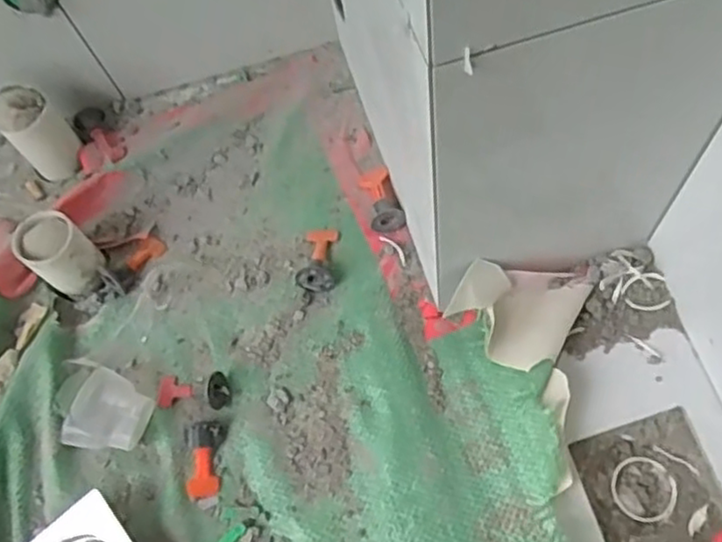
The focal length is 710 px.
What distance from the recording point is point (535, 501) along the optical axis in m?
0.529

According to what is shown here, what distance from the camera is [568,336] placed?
1.920ft

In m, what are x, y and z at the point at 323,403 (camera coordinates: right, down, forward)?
(-0.031, 0.110, 0.590)

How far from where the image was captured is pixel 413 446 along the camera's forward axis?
1.840 ft

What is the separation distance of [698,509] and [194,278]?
470mm

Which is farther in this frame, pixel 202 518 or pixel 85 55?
pixel 85 55

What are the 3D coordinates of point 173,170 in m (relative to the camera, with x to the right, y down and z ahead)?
(-0.180, -0.097, 0.697)

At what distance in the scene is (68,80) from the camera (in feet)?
2.304

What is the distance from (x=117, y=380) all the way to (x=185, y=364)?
0.056m

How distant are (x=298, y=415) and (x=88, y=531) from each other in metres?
0.178

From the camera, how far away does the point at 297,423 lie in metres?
0.586

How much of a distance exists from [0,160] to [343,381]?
0.426 meters

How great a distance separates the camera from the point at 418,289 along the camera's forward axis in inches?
24.51

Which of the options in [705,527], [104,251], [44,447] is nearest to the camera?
[705,527]

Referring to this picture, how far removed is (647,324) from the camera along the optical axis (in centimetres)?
58.9

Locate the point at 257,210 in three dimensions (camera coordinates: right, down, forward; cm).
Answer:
(-9.7, -5.6, 67.0)

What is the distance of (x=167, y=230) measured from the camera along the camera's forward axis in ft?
2.223

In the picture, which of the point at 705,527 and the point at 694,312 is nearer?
the point at 705,527

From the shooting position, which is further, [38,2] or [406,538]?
[38,2]

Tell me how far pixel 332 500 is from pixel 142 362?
0.681 ft

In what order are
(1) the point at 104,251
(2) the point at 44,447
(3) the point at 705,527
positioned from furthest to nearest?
(1) the point at 104,251 → (2) the point at 44,447 → (3) the point at 705,527

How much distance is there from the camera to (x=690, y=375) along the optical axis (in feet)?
1.851
